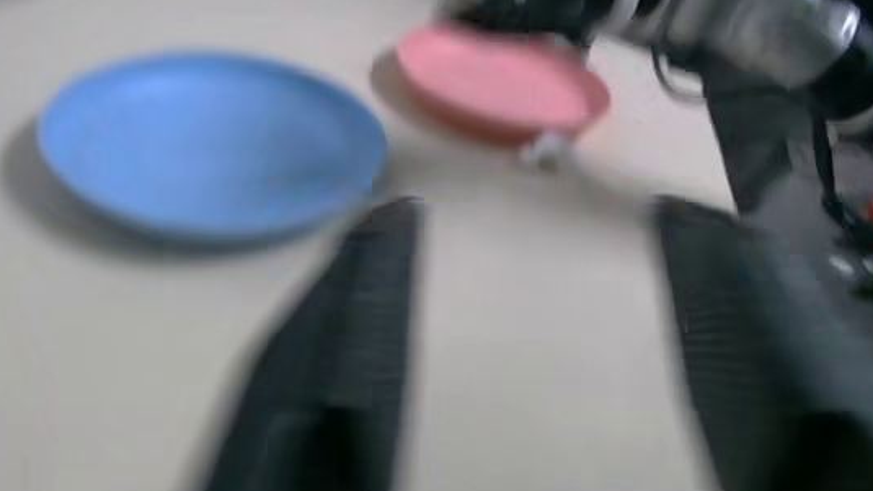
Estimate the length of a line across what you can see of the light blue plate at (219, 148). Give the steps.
Real span: about 18.7 cm
Edges: (39, 148), (385, 148)
Span in the image = 385 - 39 = 346 px
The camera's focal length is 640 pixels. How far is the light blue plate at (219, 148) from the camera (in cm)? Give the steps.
Depth = focal length * real span / span in the image = 640 * 18.7 / 346 = 34.6 cm
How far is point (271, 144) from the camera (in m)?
0.40
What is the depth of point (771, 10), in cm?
36.2
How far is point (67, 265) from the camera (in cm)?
28.9
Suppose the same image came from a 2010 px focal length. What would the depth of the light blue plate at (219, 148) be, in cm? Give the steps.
Depth = focal length * real span / span in the image = 2010 * 18.7 / 346 = 108.6 cm
